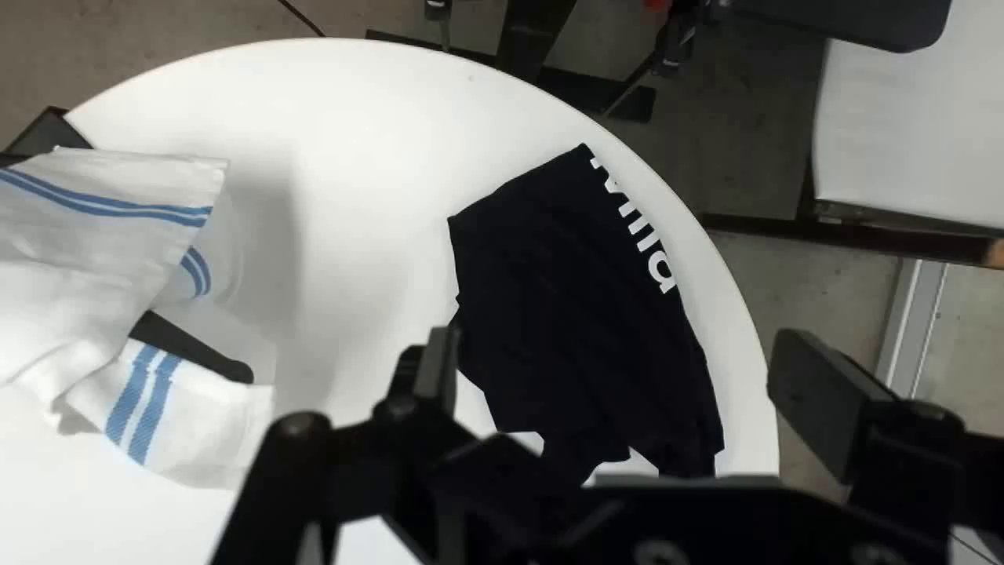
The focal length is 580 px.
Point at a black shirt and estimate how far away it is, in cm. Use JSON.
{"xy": [565, 315], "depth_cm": 58.1}
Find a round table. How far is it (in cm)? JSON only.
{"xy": [353, 103], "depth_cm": 56.1}
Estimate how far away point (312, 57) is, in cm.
55.3
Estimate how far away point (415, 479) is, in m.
0.111
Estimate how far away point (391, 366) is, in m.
0.591
